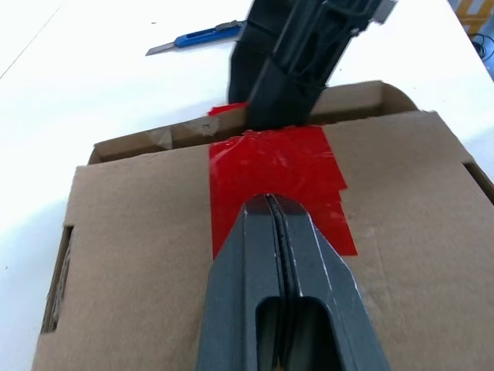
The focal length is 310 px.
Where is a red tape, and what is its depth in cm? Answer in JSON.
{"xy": [289, 162], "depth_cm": 11.9}
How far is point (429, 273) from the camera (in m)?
0.090
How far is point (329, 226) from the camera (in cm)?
10.1
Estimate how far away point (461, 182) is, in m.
0.108
